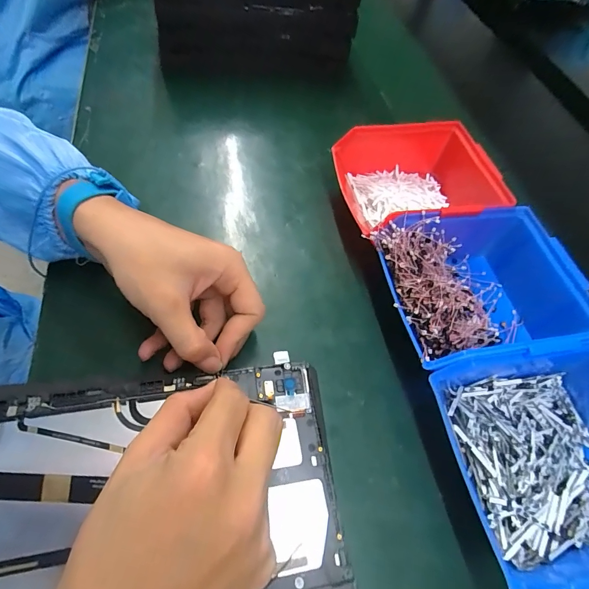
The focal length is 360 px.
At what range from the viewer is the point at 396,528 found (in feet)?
0.787

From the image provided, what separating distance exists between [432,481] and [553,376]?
5.20 inches

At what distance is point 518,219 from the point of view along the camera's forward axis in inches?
12.06

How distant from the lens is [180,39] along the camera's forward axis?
0.437 metres

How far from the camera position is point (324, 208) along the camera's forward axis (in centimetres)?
36.1

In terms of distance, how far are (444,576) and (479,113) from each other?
2.024 feet

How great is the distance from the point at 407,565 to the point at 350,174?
0.329m

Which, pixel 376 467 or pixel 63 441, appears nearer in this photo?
pixel 63 441

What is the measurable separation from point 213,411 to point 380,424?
0.143 m

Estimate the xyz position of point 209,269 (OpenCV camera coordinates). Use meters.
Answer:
(-0.057, -0.017, 0.235)

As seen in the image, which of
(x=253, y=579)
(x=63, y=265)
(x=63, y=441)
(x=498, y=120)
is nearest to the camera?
(x=253, y=579)

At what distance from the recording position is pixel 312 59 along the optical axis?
46.3cm

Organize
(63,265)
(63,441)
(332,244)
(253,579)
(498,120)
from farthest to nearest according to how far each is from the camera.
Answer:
(498,120), (332,244), (63,265), (63,441), (253,579)

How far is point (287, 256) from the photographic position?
1.099 feet

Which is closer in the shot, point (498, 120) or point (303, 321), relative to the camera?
point (303, 321)

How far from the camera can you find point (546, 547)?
22.4 centimetres

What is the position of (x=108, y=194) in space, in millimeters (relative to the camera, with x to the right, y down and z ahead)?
(-129, -70, 240)

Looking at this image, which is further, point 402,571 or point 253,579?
point 402,571

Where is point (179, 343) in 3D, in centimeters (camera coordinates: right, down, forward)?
(-7.1, 2.9, 22.1)

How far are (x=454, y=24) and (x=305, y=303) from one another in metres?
0.778

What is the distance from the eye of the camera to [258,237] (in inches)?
13.32

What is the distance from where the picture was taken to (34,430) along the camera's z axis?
0.221 m

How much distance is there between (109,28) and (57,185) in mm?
432
